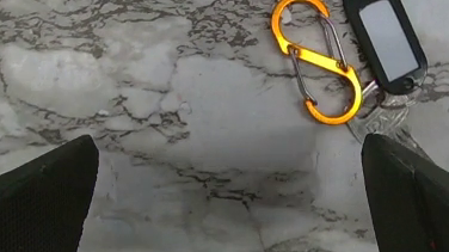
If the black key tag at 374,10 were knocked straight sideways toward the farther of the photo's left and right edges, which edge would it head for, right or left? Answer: left
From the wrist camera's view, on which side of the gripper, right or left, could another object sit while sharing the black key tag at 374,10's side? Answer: right
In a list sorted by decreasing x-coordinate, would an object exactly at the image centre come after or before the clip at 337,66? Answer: after
